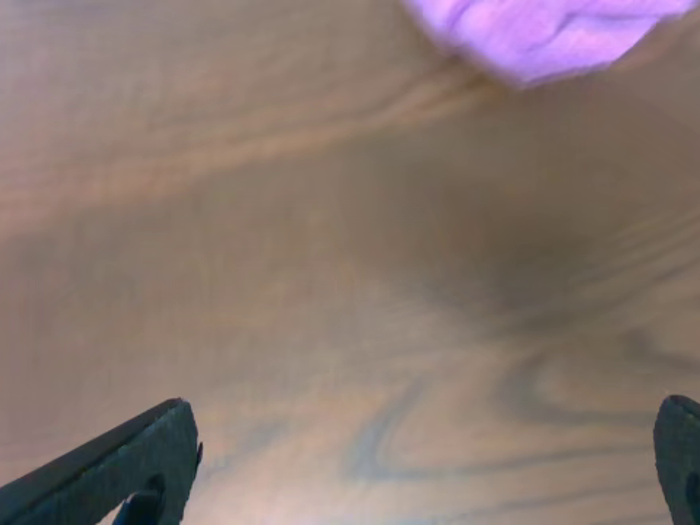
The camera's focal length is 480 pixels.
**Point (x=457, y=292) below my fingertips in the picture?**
no

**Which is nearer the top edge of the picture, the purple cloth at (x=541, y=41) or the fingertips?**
the purple cloth at (x=541, y=41)

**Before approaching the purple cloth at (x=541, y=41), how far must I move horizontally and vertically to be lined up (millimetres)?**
right: 81 / up: 74

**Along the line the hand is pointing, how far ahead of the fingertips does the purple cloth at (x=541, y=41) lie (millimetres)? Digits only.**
277

